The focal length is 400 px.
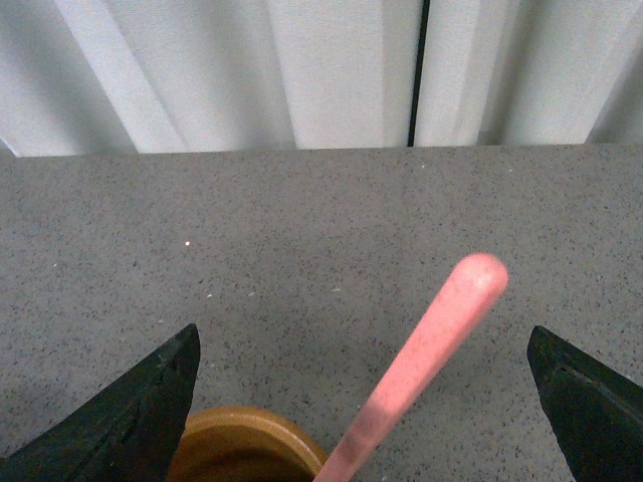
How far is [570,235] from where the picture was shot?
32.2cm

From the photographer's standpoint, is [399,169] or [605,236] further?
[399,169]

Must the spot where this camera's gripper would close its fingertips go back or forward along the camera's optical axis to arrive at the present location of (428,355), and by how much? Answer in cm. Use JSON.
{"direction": "back", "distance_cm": 3.6}

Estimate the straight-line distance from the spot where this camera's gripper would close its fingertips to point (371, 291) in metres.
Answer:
0.208

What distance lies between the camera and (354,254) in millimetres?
331

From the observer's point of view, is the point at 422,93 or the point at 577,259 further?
the point at 422,93

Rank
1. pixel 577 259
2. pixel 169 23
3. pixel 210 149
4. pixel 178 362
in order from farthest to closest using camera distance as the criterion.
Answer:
pixel 210 149 > pixel 169 23 > pixel 577 259 > pixel 178 362

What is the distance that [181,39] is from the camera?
0.352m

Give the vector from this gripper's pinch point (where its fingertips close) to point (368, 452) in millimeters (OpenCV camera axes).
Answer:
(2, 21, -17)

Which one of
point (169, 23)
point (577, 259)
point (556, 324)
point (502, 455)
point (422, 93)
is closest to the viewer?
point (502, 455)

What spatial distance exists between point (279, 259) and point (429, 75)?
21.1 centimetres

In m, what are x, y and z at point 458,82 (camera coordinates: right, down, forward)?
(0.120, -0.144, 0.350)

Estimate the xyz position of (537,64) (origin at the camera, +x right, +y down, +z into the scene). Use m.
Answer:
(0.195, -0.165, 0.360)

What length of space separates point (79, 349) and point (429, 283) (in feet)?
0.883

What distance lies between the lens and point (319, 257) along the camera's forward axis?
0.333 meters

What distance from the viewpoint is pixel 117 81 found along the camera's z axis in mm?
389

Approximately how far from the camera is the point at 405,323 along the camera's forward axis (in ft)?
0.935

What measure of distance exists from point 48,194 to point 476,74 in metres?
0.450

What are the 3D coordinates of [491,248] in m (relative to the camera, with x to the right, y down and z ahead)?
(0.136, 0.002, 0.321)

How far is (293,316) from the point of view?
0.298 metres

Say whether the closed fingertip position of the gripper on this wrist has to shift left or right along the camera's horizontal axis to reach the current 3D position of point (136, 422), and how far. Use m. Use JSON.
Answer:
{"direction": "left", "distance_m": 0.041}

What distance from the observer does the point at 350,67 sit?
350mm

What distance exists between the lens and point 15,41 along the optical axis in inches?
15.11

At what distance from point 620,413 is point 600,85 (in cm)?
37.4

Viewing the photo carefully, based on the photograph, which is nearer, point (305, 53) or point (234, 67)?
point (305, 53)

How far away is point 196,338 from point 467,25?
322 millimetres

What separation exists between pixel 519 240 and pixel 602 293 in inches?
2.68
